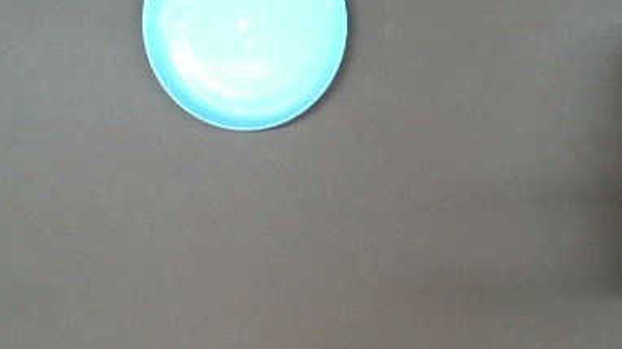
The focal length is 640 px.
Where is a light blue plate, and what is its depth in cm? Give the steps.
Position in the image: (244, 4)
Endpoints: (143, 23), (346, 23)
Size in pixels = 346 − 143 = 203 px
Actual size ≈ 18.4 cm
Distance from the camera = focal length × actual size ÷ size in pixels = 640 × 18.4 ÷ 203 = 58.0 cm
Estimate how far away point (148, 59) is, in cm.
59.4
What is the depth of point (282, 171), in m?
0.606
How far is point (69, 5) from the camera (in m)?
0.587
